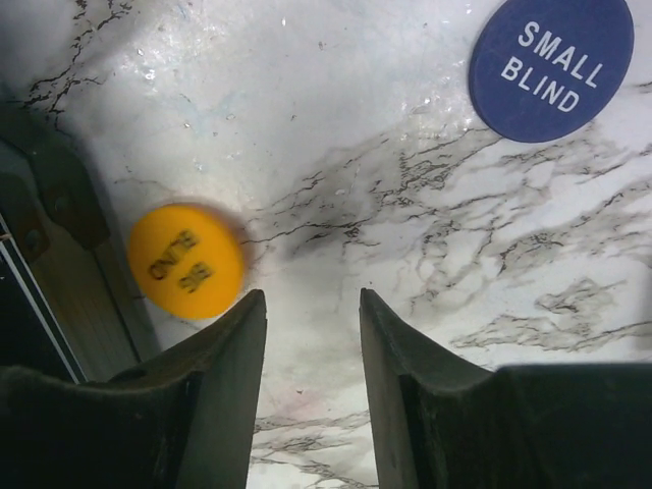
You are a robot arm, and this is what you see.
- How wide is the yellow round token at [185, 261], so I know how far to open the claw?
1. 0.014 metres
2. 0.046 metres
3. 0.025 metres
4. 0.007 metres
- 2
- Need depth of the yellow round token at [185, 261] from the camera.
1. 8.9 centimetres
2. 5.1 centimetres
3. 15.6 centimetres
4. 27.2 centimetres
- 3
